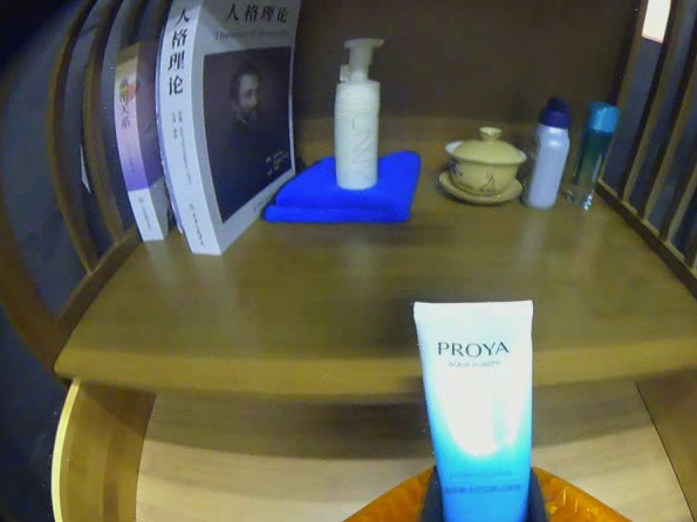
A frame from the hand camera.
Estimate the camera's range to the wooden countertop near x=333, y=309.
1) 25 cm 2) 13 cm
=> 1) 25 cm
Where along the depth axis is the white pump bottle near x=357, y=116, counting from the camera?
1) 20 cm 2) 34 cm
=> 2) 34 cm
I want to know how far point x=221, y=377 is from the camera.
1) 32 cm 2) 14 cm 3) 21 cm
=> 3) 21 cm
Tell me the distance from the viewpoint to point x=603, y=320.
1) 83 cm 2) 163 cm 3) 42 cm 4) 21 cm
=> 4) 21 cm
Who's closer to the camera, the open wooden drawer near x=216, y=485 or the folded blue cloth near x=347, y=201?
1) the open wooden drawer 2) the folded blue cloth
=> 1) the open wooden drawer
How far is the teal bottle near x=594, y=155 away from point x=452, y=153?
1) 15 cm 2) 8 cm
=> 1) 15 cm
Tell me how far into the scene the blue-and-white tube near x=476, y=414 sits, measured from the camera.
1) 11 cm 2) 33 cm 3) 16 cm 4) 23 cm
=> 1) 11 cm
